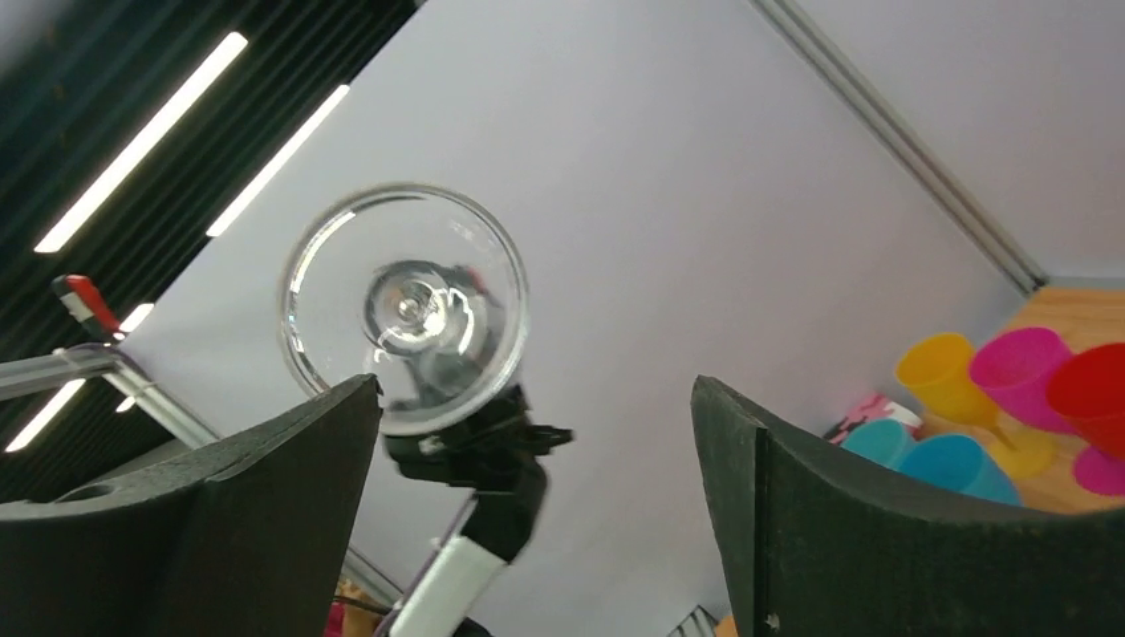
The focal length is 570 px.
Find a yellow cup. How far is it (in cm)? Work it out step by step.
Location: (931, 370)
Edge pixels: (925, 338), (958, 421)
Apparent size = sqrt((958 - 925)**2 + (421 - 338)**2) = 89 px
Physical size ~ 9.9 cm
Depth = focal length * physical size / apparent size = 570 * 9.9 / 89 = 63.4 cm
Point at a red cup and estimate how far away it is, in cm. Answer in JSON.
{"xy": [1088, 384], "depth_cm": 49.2}
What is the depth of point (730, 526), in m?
0.12
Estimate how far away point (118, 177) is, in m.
2.24
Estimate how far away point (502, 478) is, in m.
0.48
